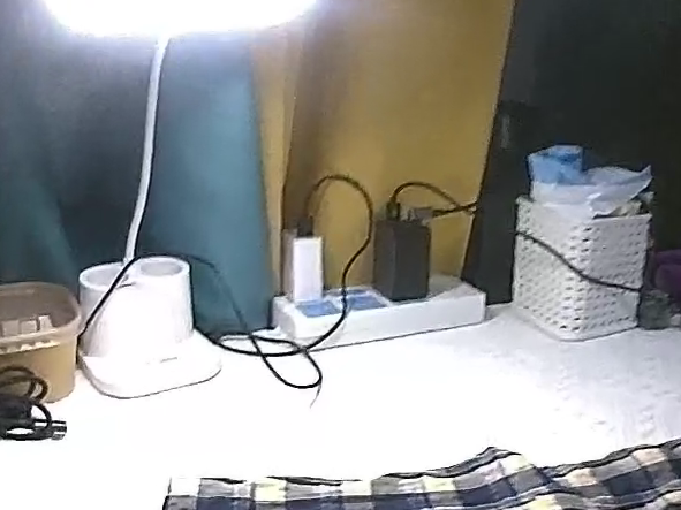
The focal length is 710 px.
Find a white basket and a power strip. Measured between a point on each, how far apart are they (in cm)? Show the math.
White basket: at (606, 249), depth ≈ 60.6 cm
Power strip: at (453, 305), depth ≈ 64.5 cm
Gap in the image plane ≈ 14.3 cm
Depth gap = 64.5 - 60.6 = 3.9 cm
Straight-line distance = √(gap in the image plane² + depth gap²) = √(14.3² + 3.9²) = 14.8 cm
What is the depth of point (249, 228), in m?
0.549
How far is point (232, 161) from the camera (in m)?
0.502
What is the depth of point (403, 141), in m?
0.606
